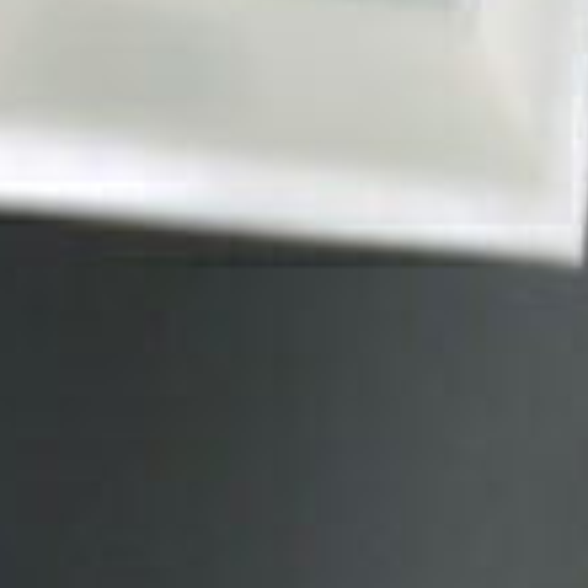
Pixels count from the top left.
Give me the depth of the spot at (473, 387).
15.1cm.
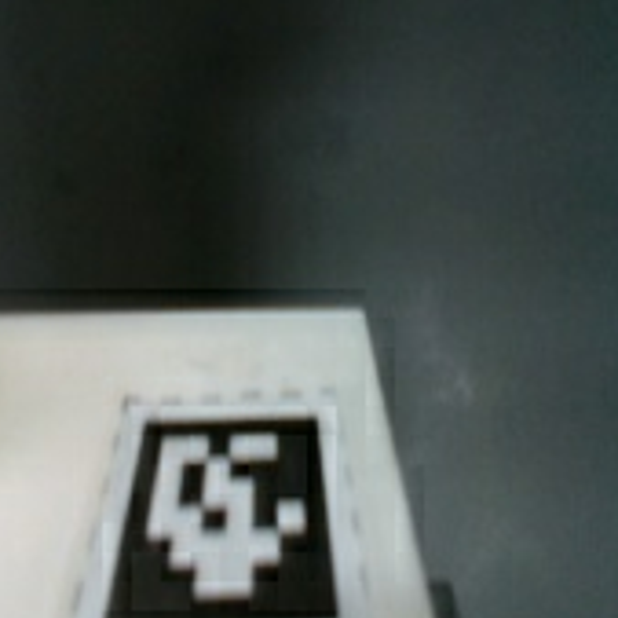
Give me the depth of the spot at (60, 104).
11.9cm.
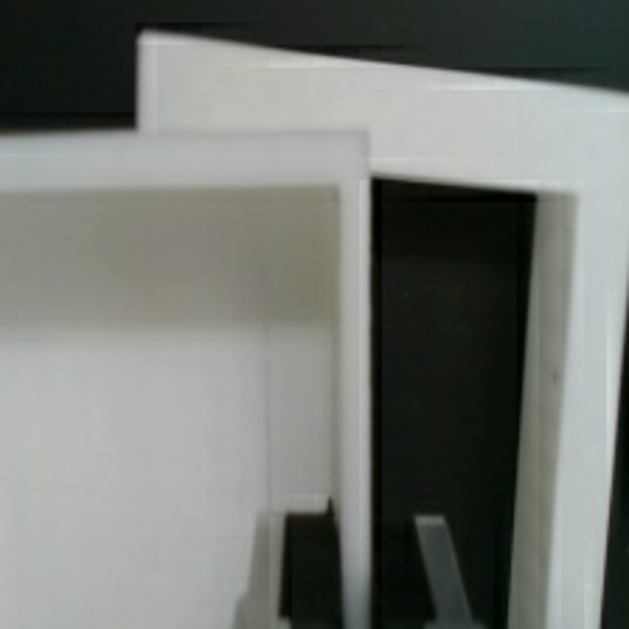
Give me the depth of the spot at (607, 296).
15.3cm.
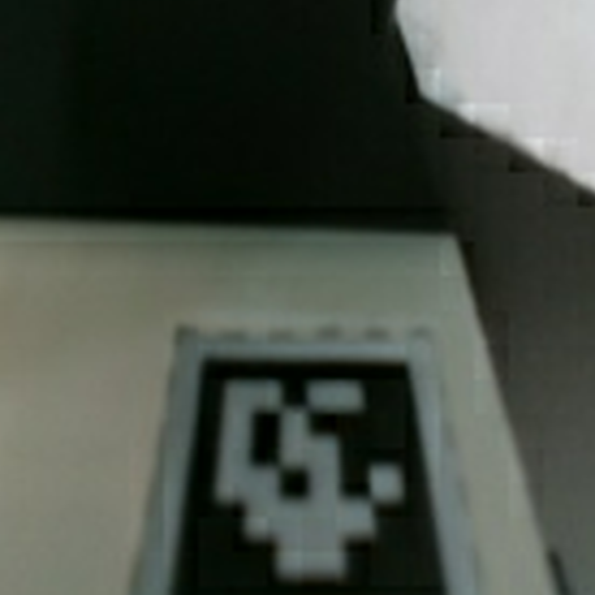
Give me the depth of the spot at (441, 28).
7.7cm.
